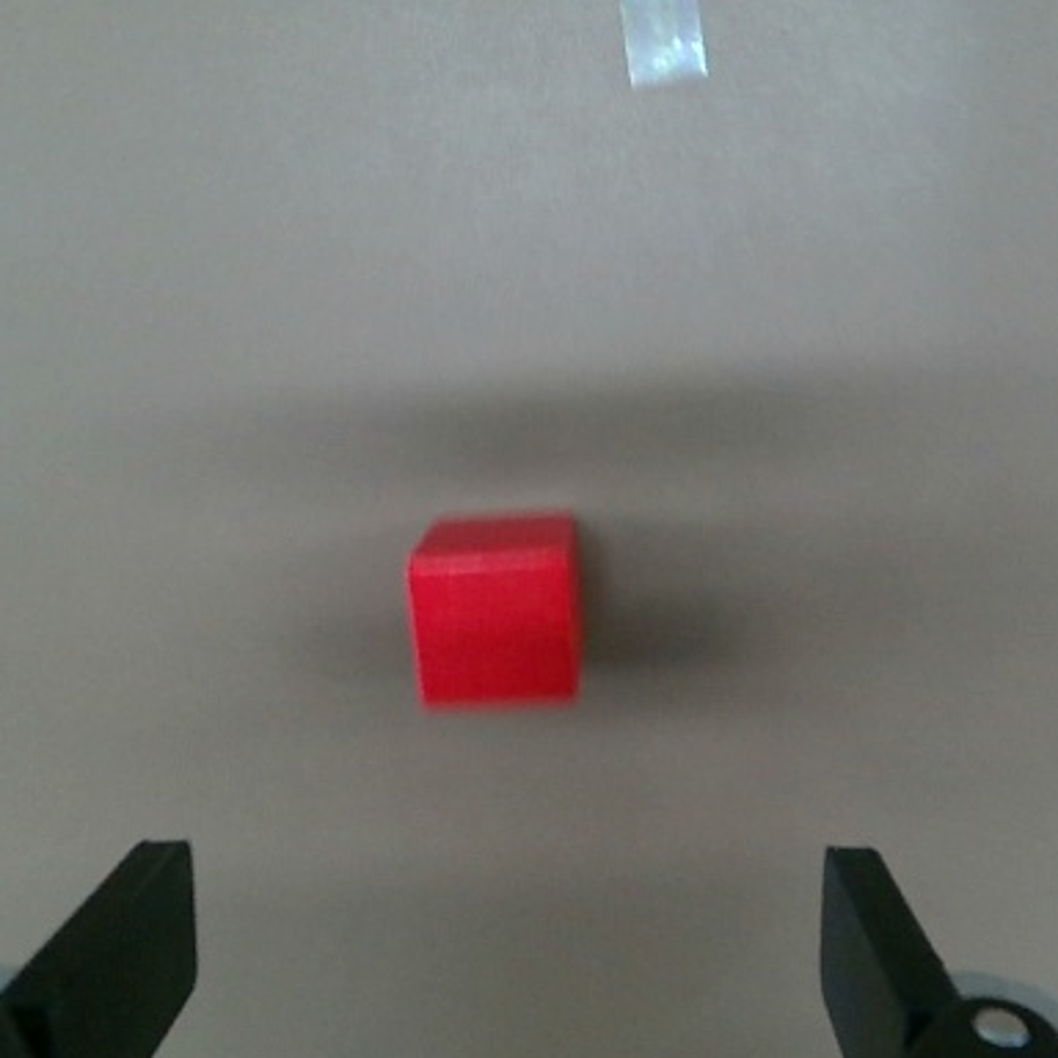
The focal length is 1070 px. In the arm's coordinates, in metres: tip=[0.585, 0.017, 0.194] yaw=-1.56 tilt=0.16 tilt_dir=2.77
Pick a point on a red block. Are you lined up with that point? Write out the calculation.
Red block: at (494, 579)
Spot straight below the gripper: (579, 526)
Gap right in the image ~ -0.024 m
Gap up in the image ~ -0.008 m
Image right, in the arm's axes = (cos(yaw), sin(yaw)) = (cos(-1.56), sin(-1.56)) = (0.011, -1.000)
Image up, in the arm's axes = (-sin(yaw), cos(yaw)) = (1.000, 0.011)
Move = gap right * image right + gap up * image up = -0.024 * (0.011, -1.000) + (-0.008) * (1.000, 0.011) = (-0.008, 0.024) m
Goal = tip + move = (0.585, 0.017) + (-0.008, 0.024) = (0.577, 0.041) m
Distance to move = sqrt((-0.008)**2 + 0.024**2) = 0.025 m
Lined up (within 0.02 m)? 0.025 >= 0.02, so no
